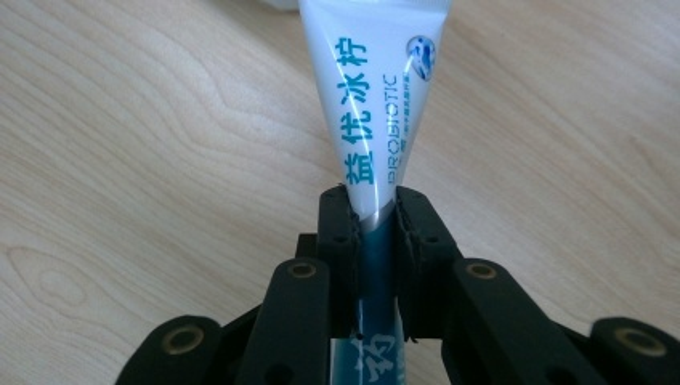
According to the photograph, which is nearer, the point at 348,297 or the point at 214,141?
the point at 348,297

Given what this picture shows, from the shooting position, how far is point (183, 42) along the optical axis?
0.181 metres

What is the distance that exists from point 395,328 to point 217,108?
0.462 ft

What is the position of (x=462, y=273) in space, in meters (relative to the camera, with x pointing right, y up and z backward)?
(0.025, -0.016, -0.070)

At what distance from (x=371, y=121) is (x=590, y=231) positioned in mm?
163

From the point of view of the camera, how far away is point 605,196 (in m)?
0.185

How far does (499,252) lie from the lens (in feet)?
0.588

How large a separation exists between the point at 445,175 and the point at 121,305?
0.569ft

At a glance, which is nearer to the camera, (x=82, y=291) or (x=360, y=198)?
(x=360, y=198)

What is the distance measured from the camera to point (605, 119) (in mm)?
188

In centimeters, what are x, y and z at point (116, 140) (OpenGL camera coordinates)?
(-11.2, 2.6, -17.5)

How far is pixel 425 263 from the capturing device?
0.245 feet

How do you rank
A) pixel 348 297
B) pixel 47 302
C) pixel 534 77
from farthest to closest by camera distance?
1. pixel 534 77
2. pixel 47 302
3. pixel 348 297

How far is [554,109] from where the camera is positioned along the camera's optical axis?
0.187 metres

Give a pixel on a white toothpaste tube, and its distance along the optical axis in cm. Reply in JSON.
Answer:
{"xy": [372, 97], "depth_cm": 8.4}

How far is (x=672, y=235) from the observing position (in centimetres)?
18.5

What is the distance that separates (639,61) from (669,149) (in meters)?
0.051

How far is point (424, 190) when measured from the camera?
18.0 cm
